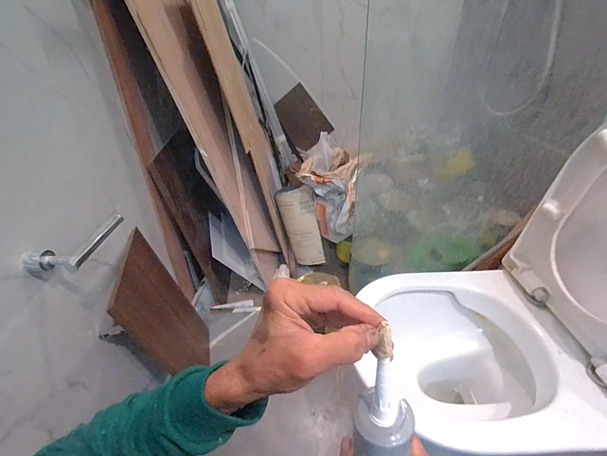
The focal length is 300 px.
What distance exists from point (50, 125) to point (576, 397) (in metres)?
1.077

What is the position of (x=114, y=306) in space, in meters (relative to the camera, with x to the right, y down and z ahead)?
(-0.421, 0.175, 0.669)

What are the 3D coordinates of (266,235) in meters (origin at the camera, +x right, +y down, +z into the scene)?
(-0.143, 0.031, 1.174)

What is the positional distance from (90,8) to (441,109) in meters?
1.402

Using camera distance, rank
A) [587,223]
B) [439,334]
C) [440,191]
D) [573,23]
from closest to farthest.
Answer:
1. [587,223]
2. [439,334]
3. [573,23]
4. [440,191]

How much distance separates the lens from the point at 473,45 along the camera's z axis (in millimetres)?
1187

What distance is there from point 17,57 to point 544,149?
1.183m

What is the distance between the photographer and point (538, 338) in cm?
56.1

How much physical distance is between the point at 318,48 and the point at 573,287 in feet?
4.592

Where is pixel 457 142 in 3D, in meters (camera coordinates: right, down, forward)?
(0.621, -0.346, 1.217)

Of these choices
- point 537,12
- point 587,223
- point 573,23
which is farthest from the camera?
point 537,12

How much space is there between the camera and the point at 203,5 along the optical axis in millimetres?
934

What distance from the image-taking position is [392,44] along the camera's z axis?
142.5 cm

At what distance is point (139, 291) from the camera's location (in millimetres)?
728

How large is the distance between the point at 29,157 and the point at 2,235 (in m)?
0.160

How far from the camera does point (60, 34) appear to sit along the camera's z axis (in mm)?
642

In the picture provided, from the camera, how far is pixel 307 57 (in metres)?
1.486

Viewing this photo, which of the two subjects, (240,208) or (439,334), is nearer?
(439,334)

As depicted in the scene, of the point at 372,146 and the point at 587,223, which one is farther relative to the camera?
the point at 372,146

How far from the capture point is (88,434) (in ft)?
0.955

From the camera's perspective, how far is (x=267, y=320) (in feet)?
0.740

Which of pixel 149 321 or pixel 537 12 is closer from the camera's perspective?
pixel 149 321

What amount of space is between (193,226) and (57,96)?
1.712ft
